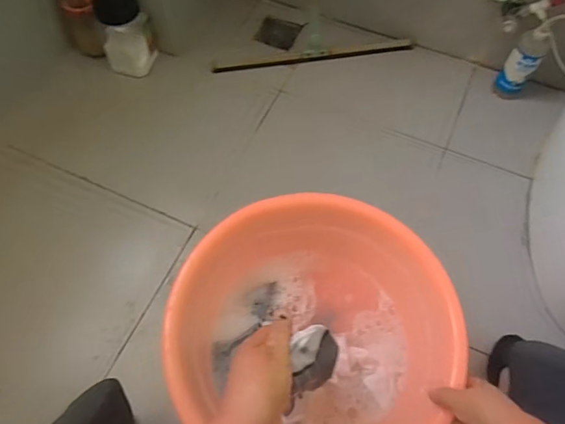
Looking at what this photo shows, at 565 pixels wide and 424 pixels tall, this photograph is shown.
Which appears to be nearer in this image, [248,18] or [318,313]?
[318,313]

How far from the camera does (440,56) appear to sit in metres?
1.107

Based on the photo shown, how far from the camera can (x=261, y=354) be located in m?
0.375

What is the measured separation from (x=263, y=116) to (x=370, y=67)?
0.304m

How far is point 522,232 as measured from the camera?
89.0 cm

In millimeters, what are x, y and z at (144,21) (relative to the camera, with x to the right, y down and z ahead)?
(-305, -421, 999)

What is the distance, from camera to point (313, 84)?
1.089 meters

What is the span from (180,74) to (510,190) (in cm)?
77.0

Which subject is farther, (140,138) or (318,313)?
(140,138)

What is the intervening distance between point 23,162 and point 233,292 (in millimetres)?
607

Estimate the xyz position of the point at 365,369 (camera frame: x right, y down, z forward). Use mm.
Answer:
(116, 221, 634)

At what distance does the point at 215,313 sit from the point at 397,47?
837 mm

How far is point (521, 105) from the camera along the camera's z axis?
106.9 centimetres

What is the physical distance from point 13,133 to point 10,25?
0.770 feet

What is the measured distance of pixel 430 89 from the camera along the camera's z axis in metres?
1.069

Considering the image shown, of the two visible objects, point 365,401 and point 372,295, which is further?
point 372,295

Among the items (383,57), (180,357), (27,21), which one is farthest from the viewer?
(383,57)

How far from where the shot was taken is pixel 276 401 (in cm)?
35.3

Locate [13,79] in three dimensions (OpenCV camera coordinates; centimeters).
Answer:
(-58.9, -29.0, 99.2)

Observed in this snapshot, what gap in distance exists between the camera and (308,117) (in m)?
1.054

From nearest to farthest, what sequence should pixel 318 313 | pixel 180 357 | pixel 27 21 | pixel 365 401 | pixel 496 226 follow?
pixel 180 357 → pixel 365 401 → pixel 318 313 → pixel 496 226 → pixel 27 21

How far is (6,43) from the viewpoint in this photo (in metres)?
0.975

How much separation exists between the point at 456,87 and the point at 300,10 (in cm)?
44.8
